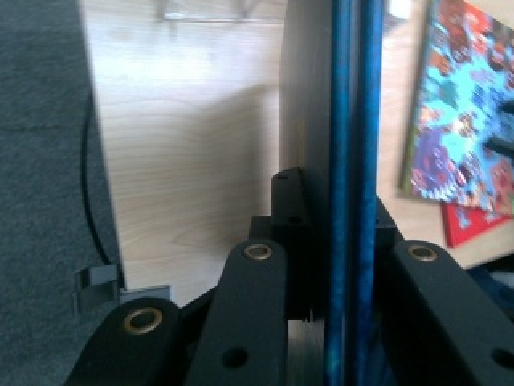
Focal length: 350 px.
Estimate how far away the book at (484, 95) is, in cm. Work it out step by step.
Physical size ≈ 25.8 cm
Edges: (463, 205), (499, 20)
Size in pixels = √((499 − 463)² + (205 − 20)²) = 188 px
Depth = focal length × physical size / size in pixels = 350 × 25.8 / 188 = 48.0 cm
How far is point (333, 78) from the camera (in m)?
0.067
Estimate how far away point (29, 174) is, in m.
0.809
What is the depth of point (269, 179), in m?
0.367
